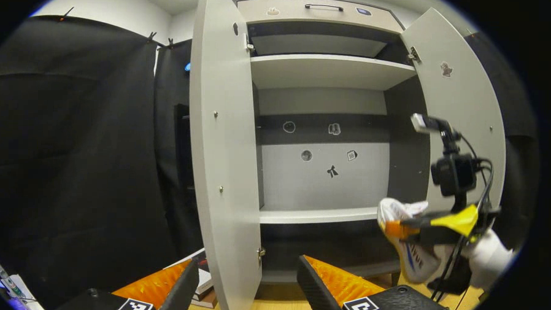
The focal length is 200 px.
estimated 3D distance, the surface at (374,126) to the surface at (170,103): 96.1 cm.
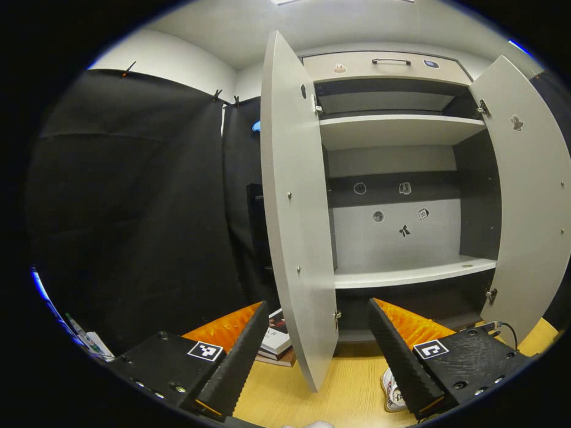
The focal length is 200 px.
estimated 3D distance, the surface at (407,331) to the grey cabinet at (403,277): 36.4 cm.
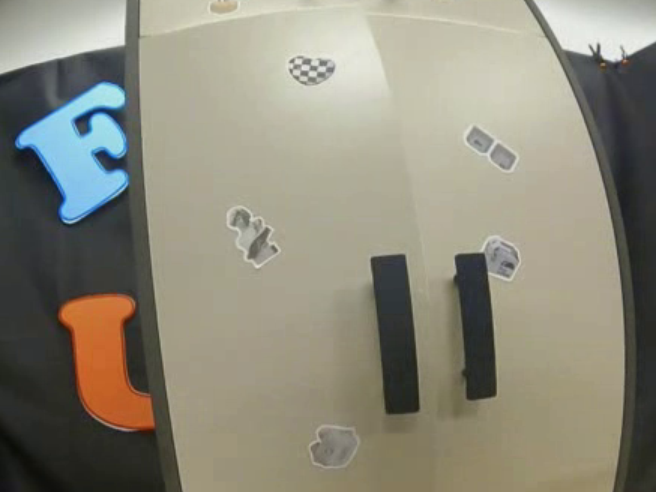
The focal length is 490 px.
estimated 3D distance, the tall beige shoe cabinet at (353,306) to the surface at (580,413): 23.8 cm.
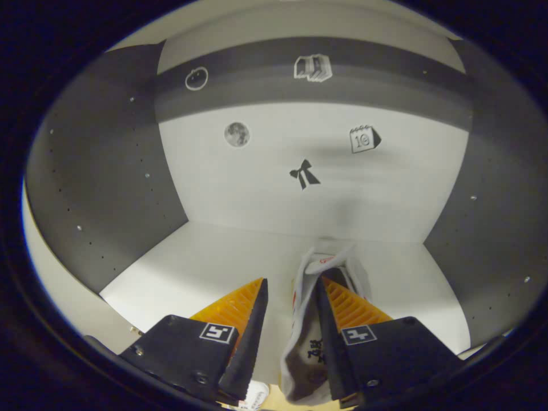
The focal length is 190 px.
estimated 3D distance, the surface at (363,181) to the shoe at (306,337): 23.1 cm.
